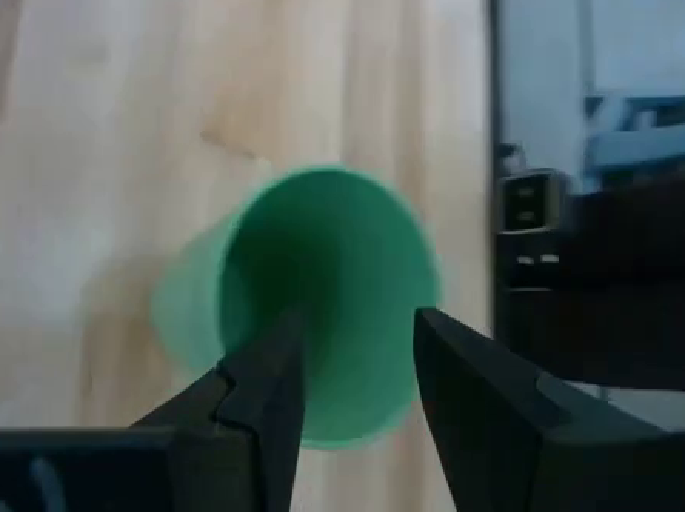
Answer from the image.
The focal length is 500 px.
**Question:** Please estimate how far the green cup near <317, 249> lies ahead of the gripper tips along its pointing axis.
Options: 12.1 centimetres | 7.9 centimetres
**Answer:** 12.1 centimetres

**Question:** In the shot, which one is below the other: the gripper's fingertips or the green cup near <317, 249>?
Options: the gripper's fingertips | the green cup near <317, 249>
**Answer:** the gripper's fingertips

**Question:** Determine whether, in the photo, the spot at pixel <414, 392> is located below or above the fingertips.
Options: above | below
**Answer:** below

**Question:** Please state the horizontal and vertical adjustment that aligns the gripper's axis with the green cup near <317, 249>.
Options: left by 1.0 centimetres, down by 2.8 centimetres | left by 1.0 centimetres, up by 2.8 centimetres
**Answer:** left by 1.0 centimetres, down by 2.8 centimetres

